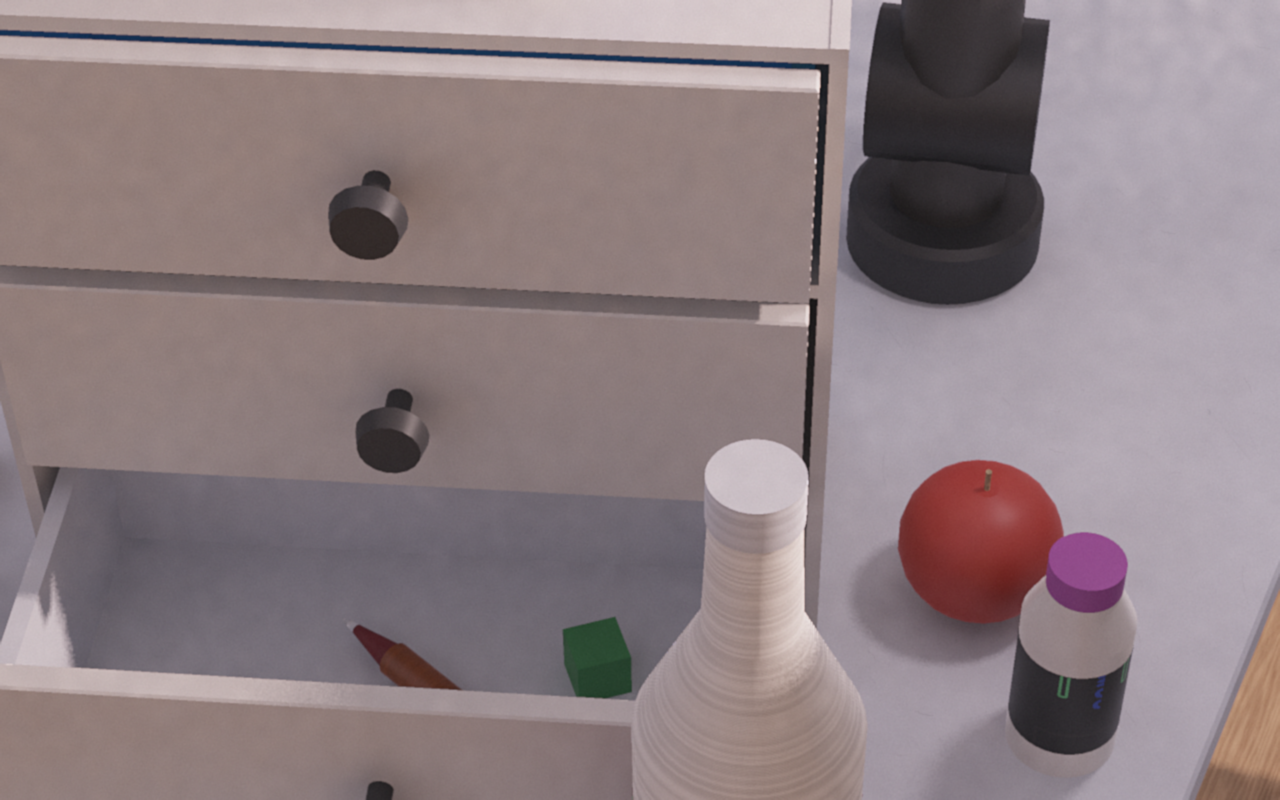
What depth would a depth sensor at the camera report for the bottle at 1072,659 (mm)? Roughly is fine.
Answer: I'd estimate 998 mm.
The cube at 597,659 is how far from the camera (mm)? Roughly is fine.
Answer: 1054 mm.
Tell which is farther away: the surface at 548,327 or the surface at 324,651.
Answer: The more distant is the surface at 324,651.
